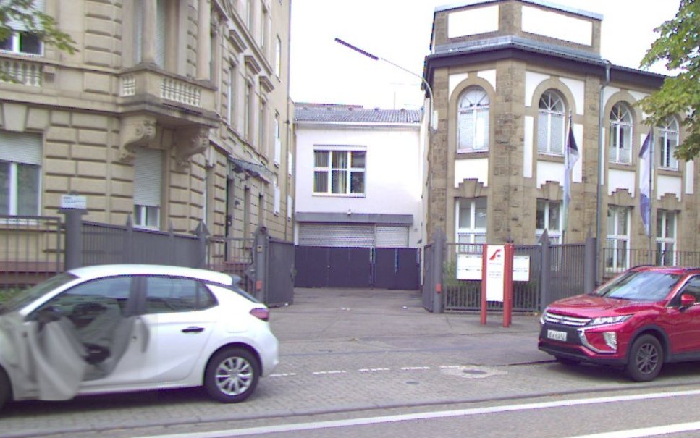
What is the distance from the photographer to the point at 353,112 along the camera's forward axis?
4178 centimetres

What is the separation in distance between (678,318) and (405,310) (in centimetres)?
809

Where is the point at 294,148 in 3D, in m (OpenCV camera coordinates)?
(-3.05, -3.76, 40.27)

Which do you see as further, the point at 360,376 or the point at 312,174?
the point at 312,174

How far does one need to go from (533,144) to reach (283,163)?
1721cm

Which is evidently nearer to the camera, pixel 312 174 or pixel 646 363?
pixel 646 363

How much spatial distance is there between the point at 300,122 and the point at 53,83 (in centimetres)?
2378

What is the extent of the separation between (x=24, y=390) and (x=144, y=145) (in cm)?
1208

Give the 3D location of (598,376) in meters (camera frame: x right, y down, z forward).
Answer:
(3.53, 2.15, 9.80)

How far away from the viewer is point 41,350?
7.15 meters

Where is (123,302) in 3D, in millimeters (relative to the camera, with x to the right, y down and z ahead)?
(-2357, 852, 7585)

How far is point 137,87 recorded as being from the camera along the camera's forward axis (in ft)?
55.9

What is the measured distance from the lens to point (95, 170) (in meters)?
17.2

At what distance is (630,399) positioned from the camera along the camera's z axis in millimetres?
8027

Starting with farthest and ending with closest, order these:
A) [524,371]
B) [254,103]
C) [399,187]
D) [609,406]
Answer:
[399,187] → [254,103] → [524,371] → [609,406]

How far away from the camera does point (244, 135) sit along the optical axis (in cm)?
2820

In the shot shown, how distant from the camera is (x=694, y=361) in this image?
11364 millimetres

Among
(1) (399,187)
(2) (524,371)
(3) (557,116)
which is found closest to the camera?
(2) (524,371)

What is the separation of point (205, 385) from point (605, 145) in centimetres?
2022

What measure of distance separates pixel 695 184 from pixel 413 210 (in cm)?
1662

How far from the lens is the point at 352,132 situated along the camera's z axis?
132 feet

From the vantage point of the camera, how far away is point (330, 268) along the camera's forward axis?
36.2 meters
